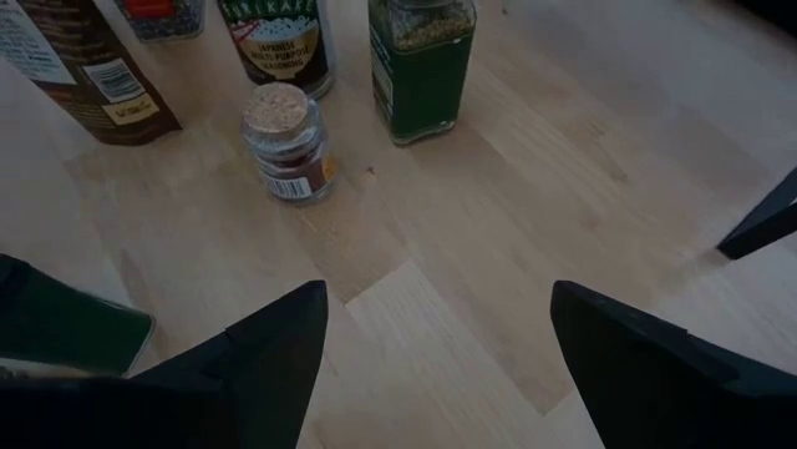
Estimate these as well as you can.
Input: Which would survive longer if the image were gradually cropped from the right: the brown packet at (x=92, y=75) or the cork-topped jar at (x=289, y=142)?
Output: the brown packet
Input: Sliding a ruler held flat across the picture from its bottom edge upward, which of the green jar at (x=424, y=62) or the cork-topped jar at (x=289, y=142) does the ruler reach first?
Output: the cork-topped jar
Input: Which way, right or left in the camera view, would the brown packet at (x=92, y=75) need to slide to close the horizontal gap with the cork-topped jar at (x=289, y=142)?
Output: right
